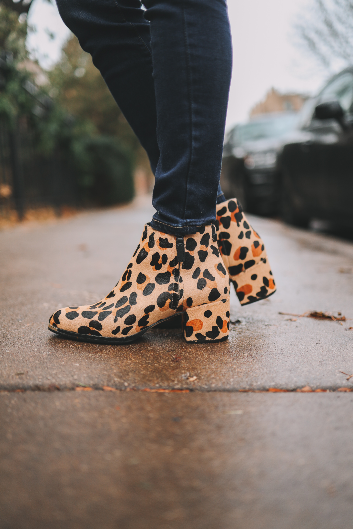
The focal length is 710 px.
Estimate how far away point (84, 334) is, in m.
1.001
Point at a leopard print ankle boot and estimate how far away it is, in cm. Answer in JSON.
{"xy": [158, 293], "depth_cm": 100.4}
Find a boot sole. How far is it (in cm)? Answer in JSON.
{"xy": [117, 340], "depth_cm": 99.9}
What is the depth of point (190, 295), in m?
1.008
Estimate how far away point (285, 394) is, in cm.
90.8
